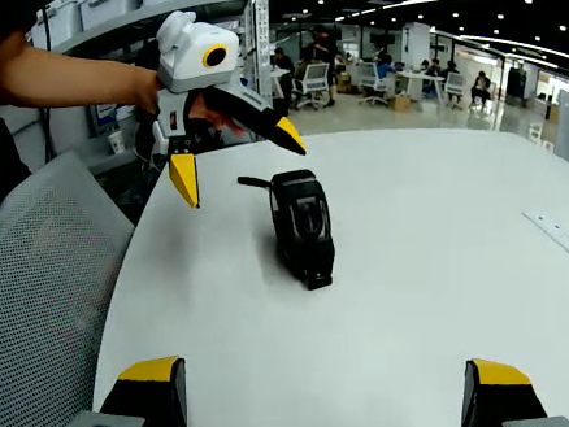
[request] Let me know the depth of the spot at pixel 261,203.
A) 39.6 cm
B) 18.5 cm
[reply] A
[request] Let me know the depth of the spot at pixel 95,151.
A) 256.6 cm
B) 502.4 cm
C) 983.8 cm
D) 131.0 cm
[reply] D
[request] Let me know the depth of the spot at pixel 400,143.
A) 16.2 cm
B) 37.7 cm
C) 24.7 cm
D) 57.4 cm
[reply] D
